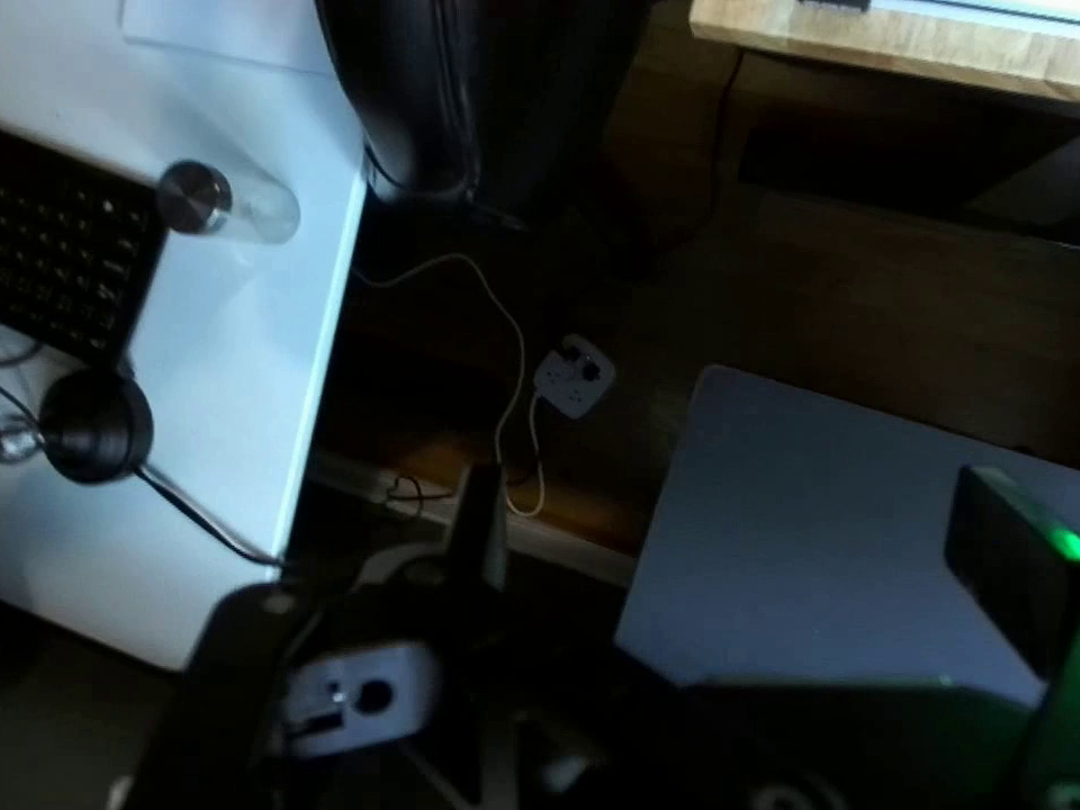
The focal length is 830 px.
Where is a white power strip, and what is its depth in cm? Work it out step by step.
Location: (576, 377)
Edges: (549, 404), (598, 348)
Size in pixels = sqrt((598 - 549)^2 + (404 - 348)^2) = 74 px
True size ≈ 11.2 cm
Distance = focal length * true size / size in pixels = 830 * 11.2 / 74 = 125.6 cm
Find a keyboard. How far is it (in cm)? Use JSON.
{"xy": [9, 236], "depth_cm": 56.8}
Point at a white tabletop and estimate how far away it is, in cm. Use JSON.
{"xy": [235, 372], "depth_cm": 56.3}
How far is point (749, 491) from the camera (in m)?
0.551
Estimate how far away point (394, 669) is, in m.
0.112
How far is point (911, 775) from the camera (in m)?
0.082
